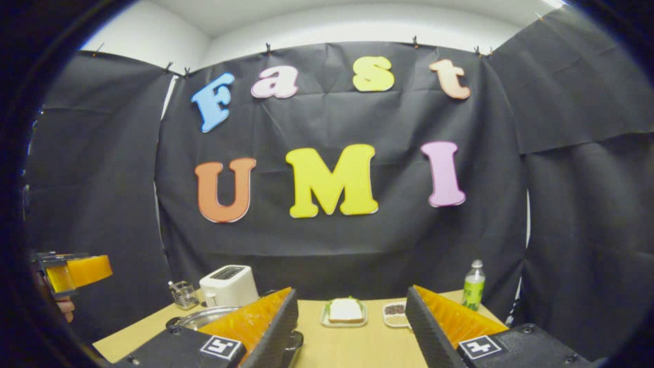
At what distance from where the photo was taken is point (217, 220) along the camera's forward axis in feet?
3.021

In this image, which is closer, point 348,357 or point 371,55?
point 348,357

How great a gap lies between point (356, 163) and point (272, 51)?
91.6 centimetres

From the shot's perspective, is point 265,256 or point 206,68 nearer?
point 265,256

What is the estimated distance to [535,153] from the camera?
2.160 feet

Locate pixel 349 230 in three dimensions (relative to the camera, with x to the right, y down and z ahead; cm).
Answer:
(9.0, 21.1, 88.2)

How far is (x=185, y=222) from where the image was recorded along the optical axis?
910 millimetres

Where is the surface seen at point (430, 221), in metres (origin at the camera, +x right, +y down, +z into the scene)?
(0.422, 0.170, 0.833)

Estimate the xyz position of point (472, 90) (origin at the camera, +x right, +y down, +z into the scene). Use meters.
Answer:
(0.699, -0.558, 0.858)

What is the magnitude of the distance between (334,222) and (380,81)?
0.768m

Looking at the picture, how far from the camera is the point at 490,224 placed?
77.8 centimetres

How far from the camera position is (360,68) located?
38.31 inches

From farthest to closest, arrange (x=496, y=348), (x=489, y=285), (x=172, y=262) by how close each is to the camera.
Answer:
(x=172, y=262)
(x=489, y=285)
(x=496, y=348)

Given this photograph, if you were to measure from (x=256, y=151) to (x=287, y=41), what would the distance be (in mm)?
864

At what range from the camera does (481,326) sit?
64mm

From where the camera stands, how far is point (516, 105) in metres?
0.738

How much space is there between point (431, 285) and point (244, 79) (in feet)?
4.776

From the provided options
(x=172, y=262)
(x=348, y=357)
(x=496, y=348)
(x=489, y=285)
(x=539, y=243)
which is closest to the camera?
(x=496, y=348)

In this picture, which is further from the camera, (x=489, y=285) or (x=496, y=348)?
(x=489, y=285)

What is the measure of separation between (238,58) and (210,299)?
4.372 ft

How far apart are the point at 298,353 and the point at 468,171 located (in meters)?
0.991

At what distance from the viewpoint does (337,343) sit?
0.461m

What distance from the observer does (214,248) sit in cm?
90.5
